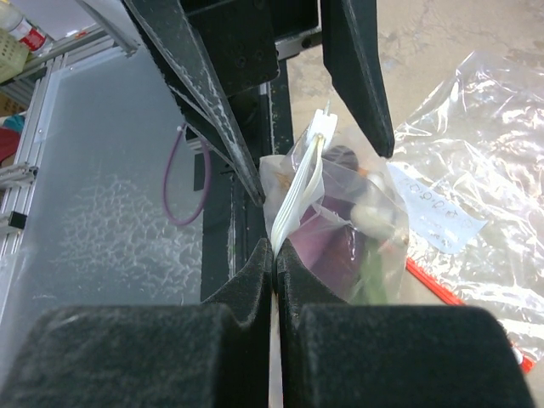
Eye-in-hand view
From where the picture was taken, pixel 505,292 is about 336 mm away.
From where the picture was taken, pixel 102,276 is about 523 mm away.
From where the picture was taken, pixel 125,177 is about 583 mm away.
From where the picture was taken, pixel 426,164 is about 411 mm away.
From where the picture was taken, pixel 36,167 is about 684 mm away.
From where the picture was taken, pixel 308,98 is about 511 mm away.
